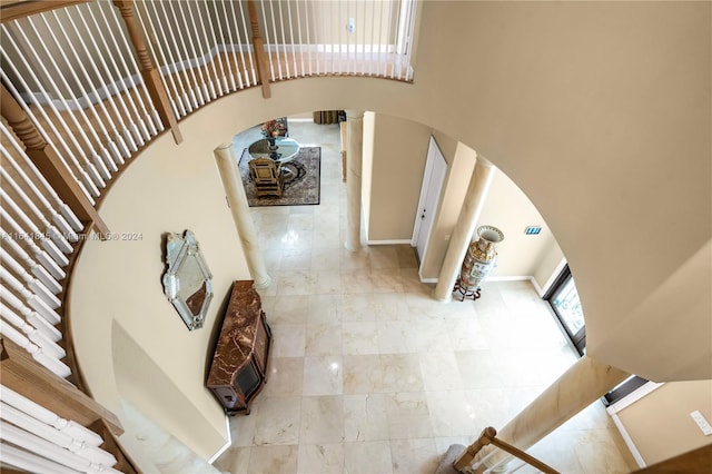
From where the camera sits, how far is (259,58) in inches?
141

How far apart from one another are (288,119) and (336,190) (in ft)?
13.9

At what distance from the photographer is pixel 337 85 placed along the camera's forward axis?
4.11 meters

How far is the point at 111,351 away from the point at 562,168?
3.25 meters

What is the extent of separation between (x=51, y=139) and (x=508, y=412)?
5.74 meters

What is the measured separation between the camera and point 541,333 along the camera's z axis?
5.51 metres

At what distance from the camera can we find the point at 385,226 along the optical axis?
265 inches

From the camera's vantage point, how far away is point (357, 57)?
4293 millimetres

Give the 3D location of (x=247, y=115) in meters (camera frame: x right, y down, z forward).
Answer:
(-1.28, -1.44, 4.02)

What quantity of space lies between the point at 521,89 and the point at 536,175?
0.71 metres

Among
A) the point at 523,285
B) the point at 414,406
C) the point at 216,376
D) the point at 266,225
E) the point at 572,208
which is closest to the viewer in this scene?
the point at 572,208

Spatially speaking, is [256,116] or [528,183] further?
[256,116]

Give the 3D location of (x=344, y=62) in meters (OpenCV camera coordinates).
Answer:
(-0.14, -2.12, 4.14)

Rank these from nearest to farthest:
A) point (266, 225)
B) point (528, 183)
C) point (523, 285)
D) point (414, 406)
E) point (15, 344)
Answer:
point (15, 344)
point (528, 183)
point (414, 406)
point (523, 285)
point (266, 225)

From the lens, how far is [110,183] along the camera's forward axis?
2266 millimetres

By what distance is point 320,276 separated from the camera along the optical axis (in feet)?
20.8

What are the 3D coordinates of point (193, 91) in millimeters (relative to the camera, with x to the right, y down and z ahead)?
(-1595, -1421, 3328)

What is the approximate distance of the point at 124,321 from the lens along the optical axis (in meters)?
2.25

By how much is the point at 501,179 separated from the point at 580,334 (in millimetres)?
2702

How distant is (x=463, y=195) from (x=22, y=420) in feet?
16.1

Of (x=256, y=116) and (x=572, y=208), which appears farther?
(x=256, y=116)

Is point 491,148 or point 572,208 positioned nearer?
point 572,208

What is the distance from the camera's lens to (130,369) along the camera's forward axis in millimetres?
2418
